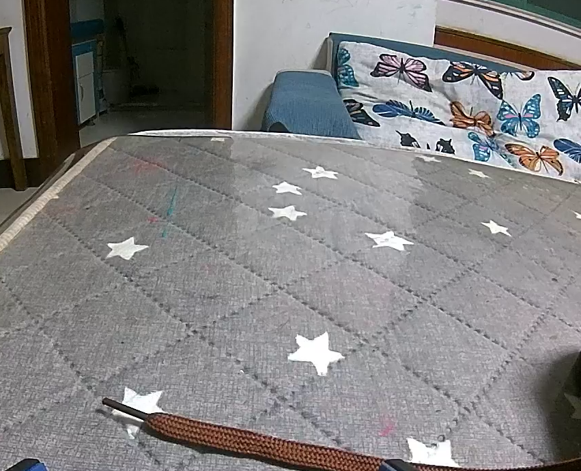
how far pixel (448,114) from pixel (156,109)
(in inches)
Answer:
93.0
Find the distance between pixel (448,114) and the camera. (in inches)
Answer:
66.7
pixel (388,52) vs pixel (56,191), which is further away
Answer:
pixel (388,52)
